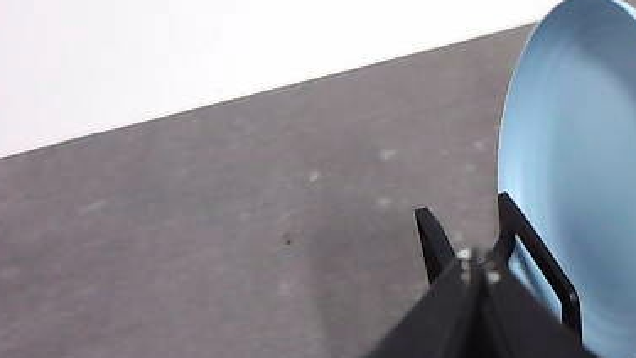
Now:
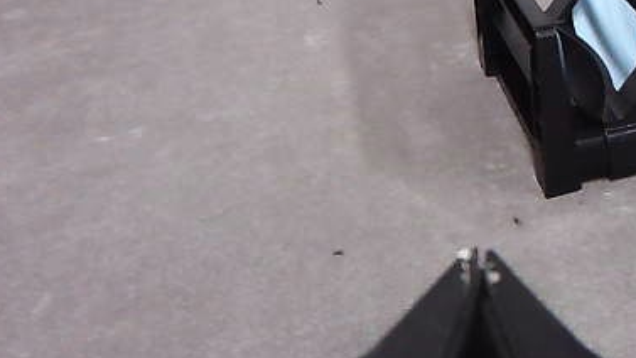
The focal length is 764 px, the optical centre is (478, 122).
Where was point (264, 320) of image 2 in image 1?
out of view
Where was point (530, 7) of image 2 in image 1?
hidden
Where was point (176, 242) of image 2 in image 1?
out of view
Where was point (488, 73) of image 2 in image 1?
hidden
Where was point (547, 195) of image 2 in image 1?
out of view
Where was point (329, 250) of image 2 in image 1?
out of view
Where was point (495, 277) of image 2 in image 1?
on the gripper
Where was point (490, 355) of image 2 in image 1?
on the gripper
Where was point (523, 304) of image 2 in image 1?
on the gripper
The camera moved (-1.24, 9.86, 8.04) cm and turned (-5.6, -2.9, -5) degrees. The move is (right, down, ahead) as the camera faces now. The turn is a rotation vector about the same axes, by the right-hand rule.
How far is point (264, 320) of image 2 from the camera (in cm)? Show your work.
Same point in image 1: out of view, so can't triangulate
Depth ~ 27.8 cm
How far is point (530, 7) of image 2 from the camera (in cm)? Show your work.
Same point in image 1: hidden, so can't triangulate
Depth ~ 29.7 cm
